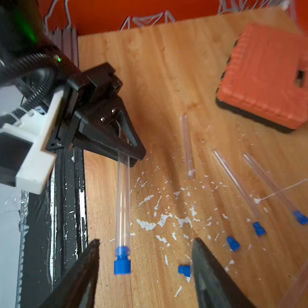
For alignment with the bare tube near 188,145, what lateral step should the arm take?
My estimate is 9.3 cm to the right.

